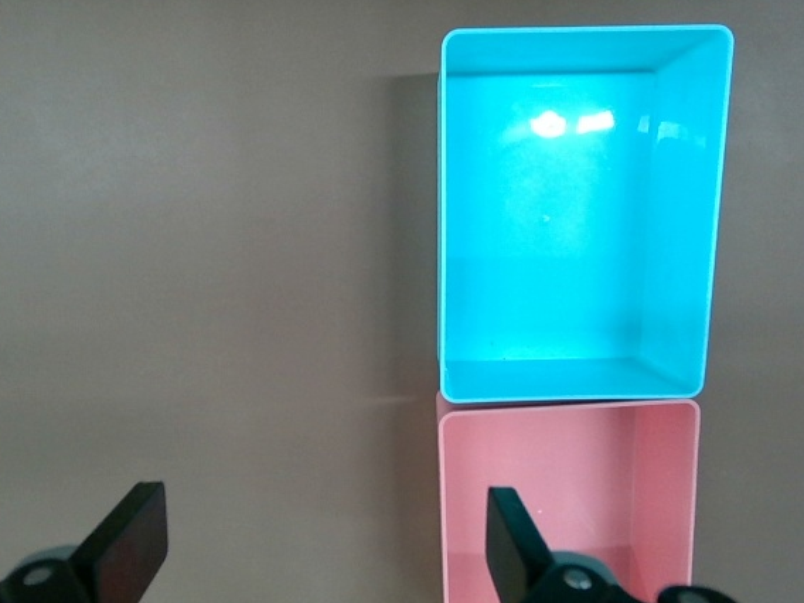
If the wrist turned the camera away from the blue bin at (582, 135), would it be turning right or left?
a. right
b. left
b.
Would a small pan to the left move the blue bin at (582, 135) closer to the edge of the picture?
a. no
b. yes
b.
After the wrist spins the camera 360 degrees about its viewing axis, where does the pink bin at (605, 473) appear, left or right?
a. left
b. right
b.
